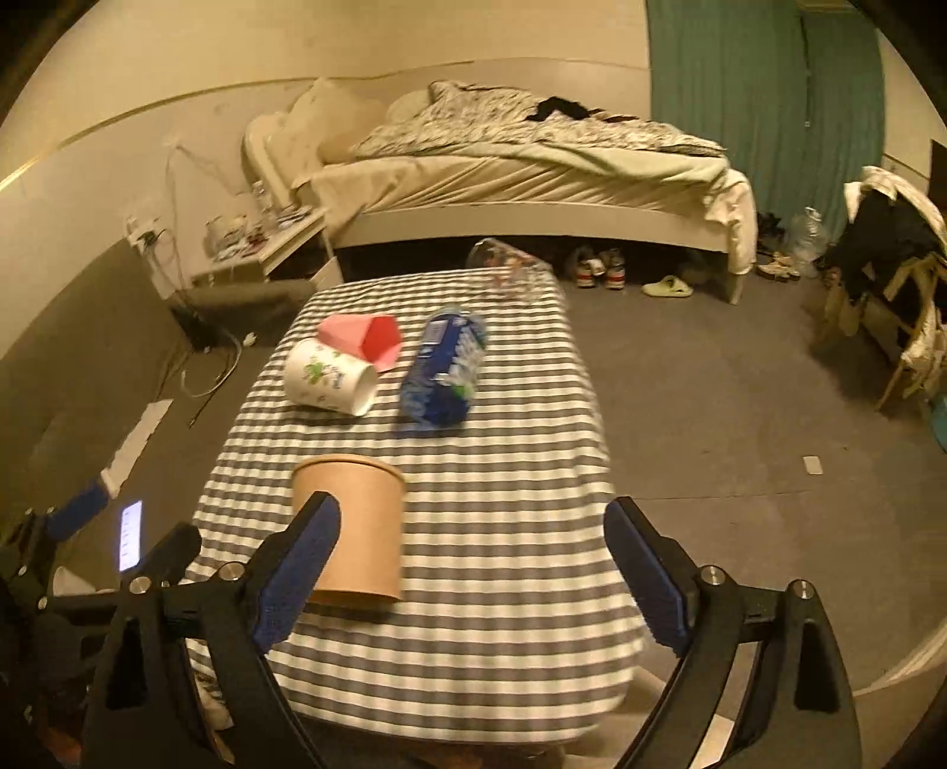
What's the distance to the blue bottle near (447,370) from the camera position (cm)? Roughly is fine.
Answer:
30 cm
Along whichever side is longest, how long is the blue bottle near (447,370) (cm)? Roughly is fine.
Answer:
12 cm
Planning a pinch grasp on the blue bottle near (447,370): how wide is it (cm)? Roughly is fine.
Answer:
6 cm
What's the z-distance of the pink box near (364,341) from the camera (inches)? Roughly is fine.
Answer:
14 in
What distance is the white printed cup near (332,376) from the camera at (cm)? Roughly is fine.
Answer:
33 cm
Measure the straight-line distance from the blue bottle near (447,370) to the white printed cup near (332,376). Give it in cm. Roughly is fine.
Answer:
11 cm
